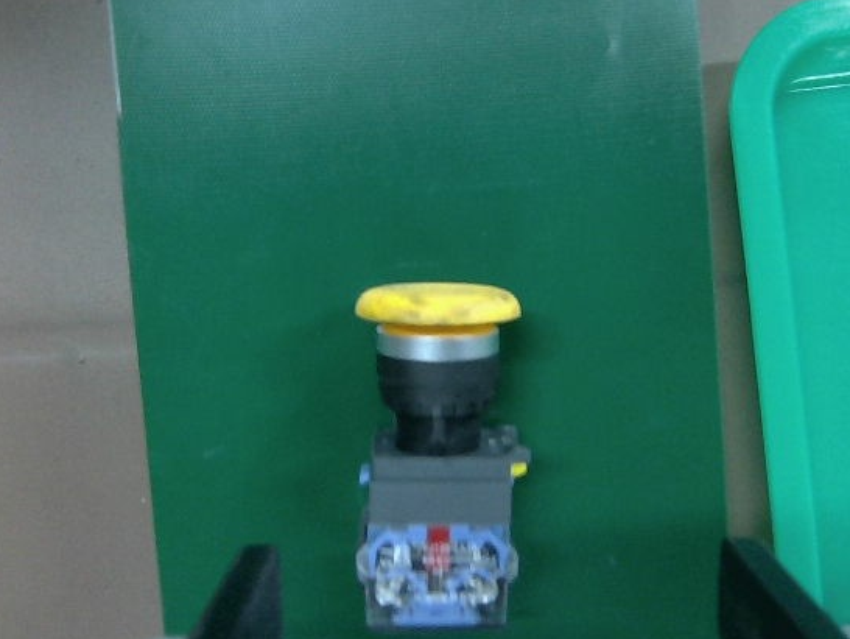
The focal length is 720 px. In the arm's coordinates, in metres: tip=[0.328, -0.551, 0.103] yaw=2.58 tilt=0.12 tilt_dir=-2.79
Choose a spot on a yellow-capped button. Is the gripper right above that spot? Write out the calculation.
Yellow-capped button: at (436, 440)
Spot straight below the gripper: (494, 557)
Offset right in the image ≈ -0.013 m
Offset up in the image ≈ 0.026 m
Image right, in the arm's axes = (cos(yaw), sin(yaw)) = (cos(2.58), sin(2.58)) = (-0.846, 0.533)
Image up, in the arm's axes = (-sin(yaw), cos(yaw)) = (-0.533, -0.846)
Move = offset right × image right + offset up × image up = -0.013 × (-0.846, 0.533) + 0.026 × (-0.533, -0.846) = (-0.003, -0.029) m
Goal = tip + move = (0.328, -0.551) + (-0.003, -0.029) = (0.325, -0.580) m
Distance to move = √((-0.003)² + (-0.029)²) = 0.029 m
Lined up (within 0.02 m)? 0.029 ≥ 0.02, so no
